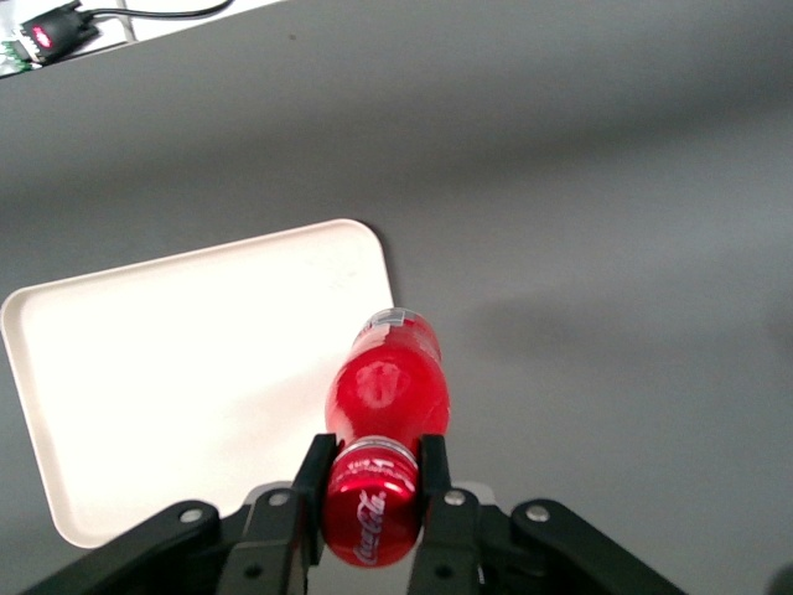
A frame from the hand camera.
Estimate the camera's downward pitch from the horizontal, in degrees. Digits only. 84
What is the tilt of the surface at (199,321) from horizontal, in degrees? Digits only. 1
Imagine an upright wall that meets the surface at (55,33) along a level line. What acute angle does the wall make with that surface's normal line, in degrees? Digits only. 16
